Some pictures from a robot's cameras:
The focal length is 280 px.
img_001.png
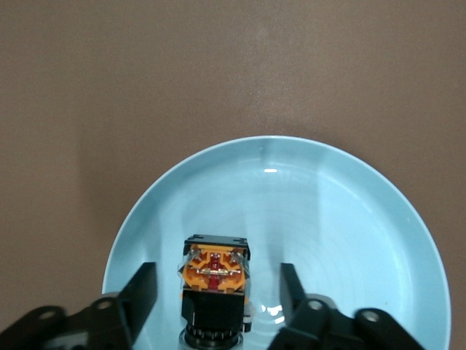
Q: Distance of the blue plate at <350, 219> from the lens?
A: approximately 16.3 centimeters
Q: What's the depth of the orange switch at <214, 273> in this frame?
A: approximately 14.3 centimeters
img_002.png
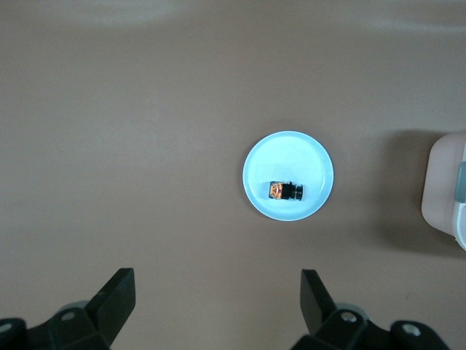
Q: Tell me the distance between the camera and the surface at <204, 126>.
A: approximately 60.0 centimeters
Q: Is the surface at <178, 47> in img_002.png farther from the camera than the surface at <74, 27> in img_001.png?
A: yes
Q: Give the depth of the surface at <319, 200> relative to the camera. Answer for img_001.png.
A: approximately 16.4 centimeters
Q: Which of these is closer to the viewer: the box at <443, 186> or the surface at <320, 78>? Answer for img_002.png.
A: the box at <443, 186>
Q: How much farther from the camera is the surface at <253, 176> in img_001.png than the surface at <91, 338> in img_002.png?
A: 7.9 centimeters
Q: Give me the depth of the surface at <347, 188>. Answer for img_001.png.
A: approximately 16.0 centimeters
